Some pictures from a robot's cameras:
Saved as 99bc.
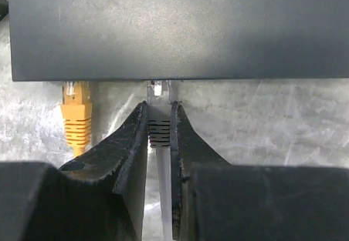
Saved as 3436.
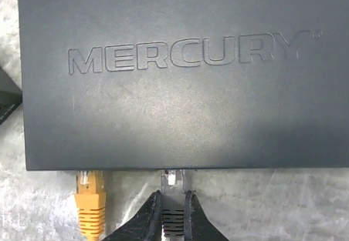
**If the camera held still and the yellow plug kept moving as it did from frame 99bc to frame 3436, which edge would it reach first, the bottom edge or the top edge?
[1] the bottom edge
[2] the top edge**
[1]

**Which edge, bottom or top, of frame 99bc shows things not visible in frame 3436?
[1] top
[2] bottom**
[2]

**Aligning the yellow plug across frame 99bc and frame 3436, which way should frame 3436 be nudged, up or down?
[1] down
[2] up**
[2]

